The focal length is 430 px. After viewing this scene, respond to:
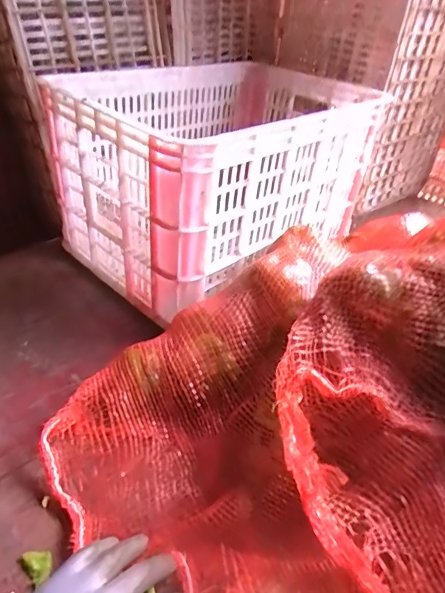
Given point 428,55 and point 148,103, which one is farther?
point 428,55

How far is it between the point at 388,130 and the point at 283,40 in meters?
0.308

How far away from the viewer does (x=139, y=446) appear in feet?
1.583

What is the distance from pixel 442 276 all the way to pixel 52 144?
585 millimetres

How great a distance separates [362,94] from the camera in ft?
2.561

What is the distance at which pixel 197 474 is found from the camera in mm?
472

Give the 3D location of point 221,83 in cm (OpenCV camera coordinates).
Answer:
(-0.2, -42.8, 87.3)

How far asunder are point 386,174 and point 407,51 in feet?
0.883

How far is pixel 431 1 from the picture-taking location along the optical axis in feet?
2.625

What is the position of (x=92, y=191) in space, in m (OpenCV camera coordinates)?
(-0.195, -0.157, 0.651)

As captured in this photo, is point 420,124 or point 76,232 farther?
point 420,124

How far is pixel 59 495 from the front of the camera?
44.2 cm

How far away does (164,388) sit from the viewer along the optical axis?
19.92 inches

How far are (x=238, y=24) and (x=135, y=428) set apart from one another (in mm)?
819

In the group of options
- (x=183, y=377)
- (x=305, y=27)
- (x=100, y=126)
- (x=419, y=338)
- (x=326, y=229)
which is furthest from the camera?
(x=305, y=27)

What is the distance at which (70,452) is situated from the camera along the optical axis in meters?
0.478

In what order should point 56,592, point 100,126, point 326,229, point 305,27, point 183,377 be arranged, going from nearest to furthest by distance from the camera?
point 56,592, point 183,377, point 100,126, point 326,229, point 305,27

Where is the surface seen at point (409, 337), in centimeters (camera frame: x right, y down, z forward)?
(18.2, 4.0, 42.3)

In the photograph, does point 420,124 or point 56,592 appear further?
point 420,124

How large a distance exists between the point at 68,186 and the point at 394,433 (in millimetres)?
584

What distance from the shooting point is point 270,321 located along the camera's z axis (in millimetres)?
531

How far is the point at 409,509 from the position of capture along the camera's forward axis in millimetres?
376

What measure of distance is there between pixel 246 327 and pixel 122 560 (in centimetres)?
27.1
